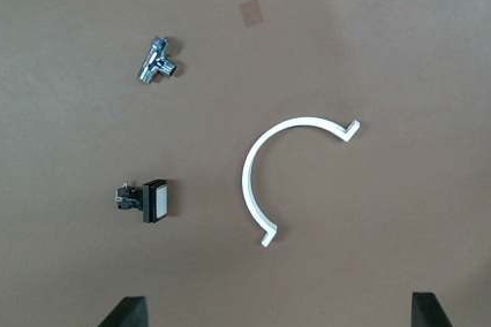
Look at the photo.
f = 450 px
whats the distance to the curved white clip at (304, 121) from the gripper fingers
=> Approx. 16.2 inches.
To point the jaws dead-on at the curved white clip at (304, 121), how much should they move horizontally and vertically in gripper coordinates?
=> 0.1 inches to the right, 1.7 inches up.
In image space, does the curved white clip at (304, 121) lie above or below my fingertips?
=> Above.
